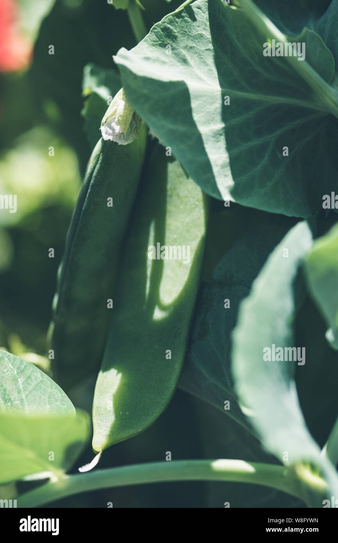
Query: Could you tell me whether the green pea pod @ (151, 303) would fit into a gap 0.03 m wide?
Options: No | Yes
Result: Yes
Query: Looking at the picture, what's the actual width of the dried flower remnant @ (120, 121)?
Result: 0.009 m
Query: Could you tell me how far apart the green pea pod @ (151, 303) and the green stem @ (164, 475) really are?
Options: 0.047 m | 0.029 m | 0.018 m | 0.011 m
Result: 0.047 m
